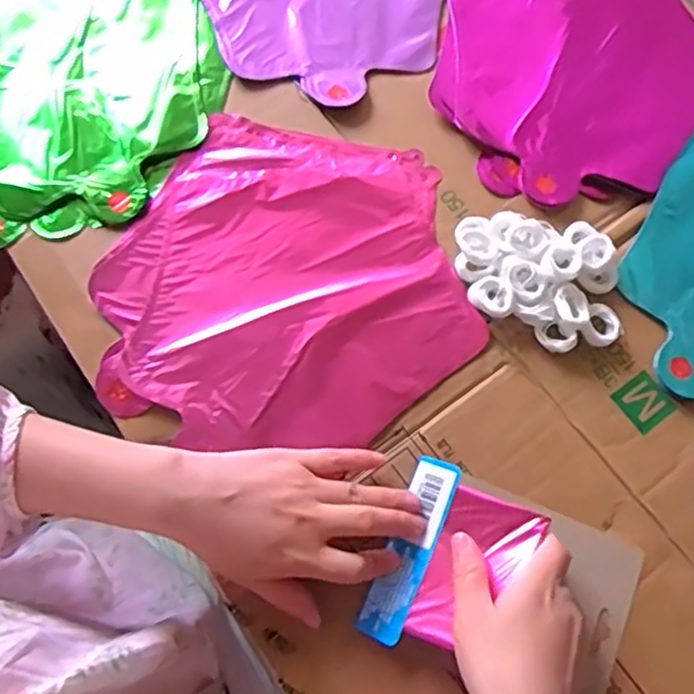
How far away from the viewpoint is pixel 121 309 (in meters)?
0.485

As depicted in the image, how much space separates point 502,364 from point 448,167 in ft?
0.527

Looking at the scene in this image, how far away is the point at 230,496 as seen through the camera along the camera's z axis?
15.91 inches

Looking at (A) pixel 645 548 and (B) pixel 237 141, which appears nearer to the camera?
(A) pixel 645 548

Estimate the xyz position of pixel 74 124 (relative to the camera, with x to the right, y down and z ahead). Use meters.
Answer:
(-0.205, -0.167, 0.527)

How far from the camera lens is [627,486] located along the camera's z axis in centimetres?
45.7

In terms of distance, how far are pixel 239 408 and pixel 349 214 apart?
0.162 m

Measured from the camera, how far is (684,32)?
1.929 ft

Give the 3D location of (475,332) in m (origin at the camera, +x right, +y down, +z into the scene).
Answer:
(0.089, -0.010, 0.486)

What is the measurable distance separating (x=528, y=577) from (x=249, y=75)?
41.6cm

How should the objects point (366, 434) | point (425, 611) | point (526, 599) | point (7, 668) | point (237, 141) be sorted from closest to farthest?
1. point (7, 668)
2. point (526, 599)
3. point (425, 611)
4. point (366, 434)
5. point (237, 141)

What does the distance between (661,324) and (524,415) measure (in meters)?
0.120

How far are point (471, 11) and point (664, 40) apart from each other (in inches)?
6.37

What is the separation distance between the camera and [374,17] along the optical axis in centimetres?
57.6

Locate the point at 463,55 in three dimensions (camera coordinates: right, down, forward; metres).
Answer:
(0.093, -0.233, 0.560)

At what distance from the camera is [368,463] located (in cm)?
44.5

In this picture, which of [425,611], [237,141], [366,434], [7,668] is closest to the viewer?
[7,668]

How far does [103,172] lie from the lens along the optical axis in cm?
51.4

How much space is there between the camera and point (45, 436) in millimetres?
405

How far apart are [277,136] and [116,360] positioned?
0.207 metres

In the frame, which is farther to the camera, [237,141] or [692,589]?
[237,141]

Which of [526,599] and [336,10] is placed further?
[336,10]

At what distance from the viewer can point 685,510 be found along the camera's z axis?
1.487ft
